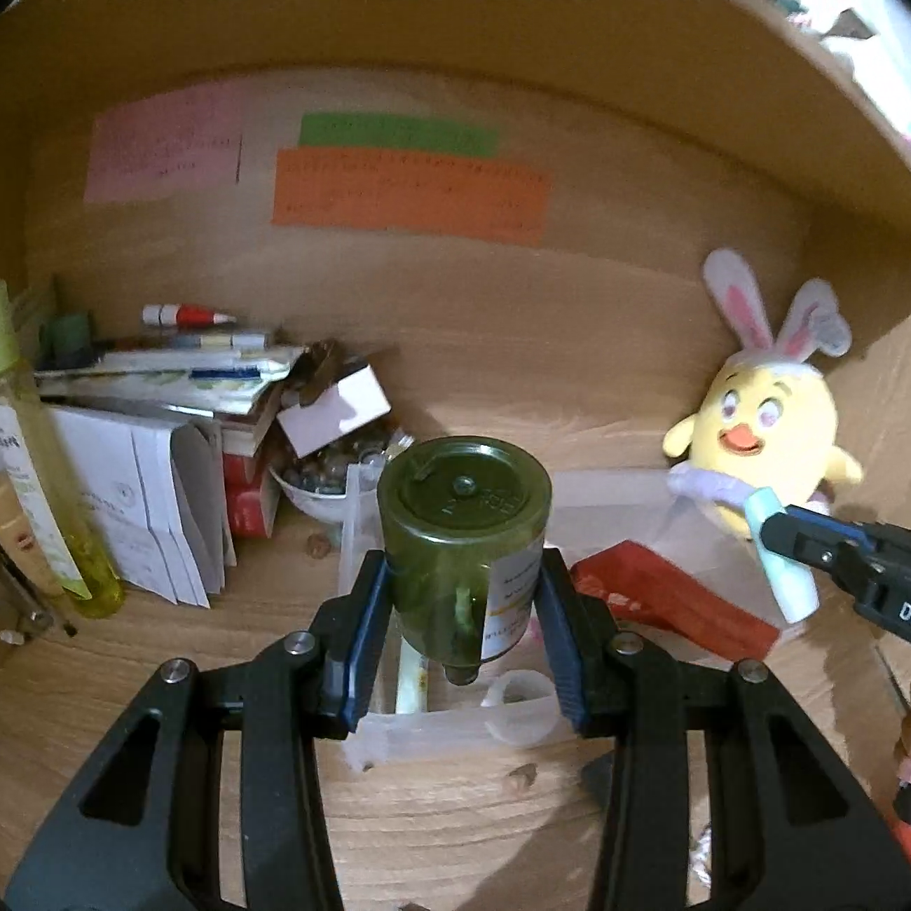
1. For a two-finger grasp, how wide is the dark green bottle near x=462, y=504 in cm?
~3.5 cm.
2. between the yellow chick plush near x=766, y=422 and the dark green bottle near x=462, y=504 which is further from camera
The yellow chick plush.
